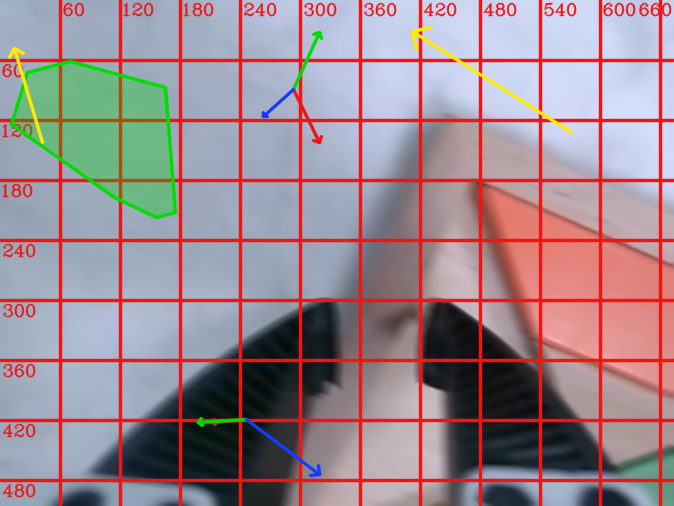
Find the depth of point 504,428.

8.6cm

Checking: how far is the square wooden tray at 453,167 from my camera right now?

11.2cm

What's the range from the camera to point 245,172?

12.1cm

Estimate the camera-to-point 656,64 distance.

11.4cm

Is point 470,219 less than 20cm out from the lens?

yes

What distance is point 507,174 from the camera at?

11.2cm

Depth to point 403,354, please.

12.7cm

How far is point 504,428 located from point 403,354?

4.2cm

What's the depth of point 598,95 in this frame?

11.6cm

